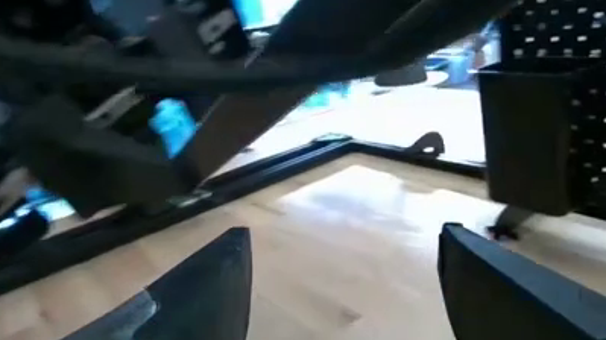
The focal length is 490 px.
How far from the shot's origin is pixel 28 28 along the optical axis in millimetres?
216

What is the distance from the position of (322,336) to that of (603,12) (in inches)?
14.62

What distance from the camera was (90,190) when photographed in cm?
21.8

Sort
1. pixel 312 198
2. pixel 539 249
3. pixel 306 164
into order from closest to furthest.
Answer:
pixel 539 249 < pixel 312 198 < pixel 306 164

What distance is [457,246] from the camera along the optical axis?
93 millimetres

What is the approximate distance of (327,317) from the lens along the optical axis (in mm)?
437

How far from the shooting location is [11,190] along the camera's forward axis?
21.4 cm

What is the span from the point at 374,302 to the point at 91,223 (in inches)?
16.25

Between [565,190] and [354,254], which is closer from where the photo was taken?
[565,190]

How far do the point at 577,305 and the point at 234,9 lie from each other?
0.816ft

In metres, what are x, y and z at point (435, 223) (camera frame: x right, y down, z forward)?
(0.154, 0.063, 0.574)

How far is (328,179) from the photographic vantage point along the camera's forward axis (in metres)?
0.756

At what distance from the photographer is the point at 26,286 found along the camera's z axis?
56.7cm

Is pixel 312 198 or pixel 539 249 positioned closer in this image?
pixel 539 249

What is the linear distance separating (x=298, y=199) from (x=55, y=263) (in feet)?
1.051

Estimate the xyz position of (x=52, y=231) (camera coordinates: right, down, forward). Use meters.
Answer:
(-0.355, 0.087, 0.694)

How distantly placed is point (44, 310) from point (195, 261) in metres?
0.512

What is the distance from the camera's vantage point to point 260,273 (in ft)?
1.716

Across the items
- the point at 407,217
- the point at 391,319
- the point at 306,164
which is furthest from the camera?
the point at 306,164

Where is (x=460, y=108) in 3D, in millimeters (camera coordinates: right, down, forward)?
(331, -129, 1027)

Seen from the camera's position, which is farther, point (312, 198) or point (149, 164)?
point (312, 198)

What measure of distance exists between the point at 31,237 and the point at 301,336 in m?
0.245

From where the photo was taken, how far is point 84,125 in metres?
0.207
